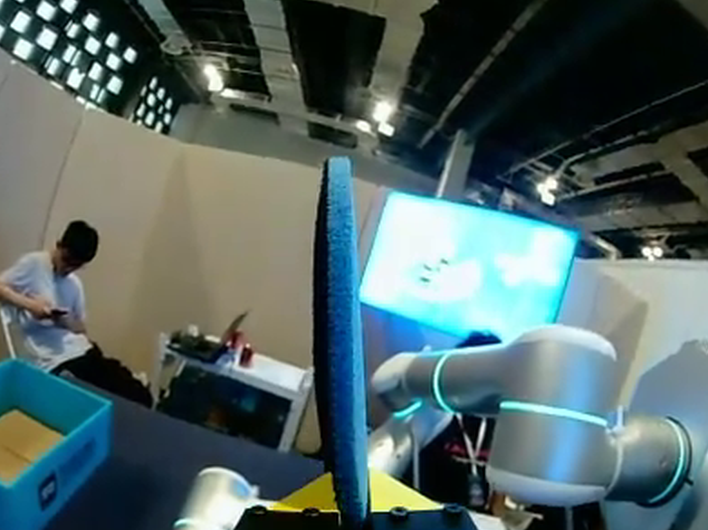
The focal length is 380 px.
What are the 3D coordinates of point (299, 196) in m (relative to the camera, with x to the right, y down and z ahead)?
(-0.341, -0.441, 2.391)

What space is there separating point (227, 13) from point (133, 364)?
15.687 feet

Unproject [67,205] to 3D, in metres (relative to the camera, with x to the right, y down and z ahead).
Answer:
(-1.799, -0.457, 1.920)

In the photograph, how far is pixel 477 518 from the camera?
110.2cm

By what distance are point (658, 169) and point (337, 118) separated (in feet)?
18.280

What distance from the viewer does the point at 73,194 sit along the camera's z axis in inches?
76.35

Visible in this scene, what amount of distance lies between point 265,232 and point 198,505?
6.768ft

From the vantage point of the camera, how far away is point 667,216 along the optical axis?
5138 millimetres

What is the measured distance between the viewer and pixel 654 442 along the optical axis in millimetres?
312

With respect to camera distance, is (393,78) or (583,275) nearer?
(583,275)

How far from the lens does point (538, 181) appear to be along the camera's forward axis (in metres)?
6.515

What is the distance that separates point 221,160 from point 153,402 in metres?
1.622

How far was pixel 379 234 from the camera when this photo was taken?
7.036 feet

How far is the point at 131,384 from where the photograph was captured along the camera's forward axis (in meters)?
1.686

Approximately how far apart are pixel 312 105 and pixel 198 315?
5317mm

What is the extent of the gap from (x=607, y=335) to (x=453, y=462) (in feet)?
5.711

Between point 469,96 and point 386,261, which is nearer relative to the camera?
point 386,261

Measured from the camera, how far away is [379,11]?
3.832 meters

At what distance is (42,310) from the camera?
4.280 feet

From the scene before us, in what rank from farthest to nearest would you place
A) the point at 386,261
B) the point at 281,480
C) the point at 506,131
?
the point at 506,131 > the point at 386,261 > the point at 281,480

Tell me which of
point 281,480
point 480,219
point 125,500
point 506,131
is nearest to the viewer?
point 125,500

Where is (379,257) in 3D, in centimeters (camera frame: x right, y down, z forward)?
(14.0, -4.1, 212.1)

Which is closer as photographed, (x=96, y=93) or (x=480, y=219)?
(x=480, y=219)
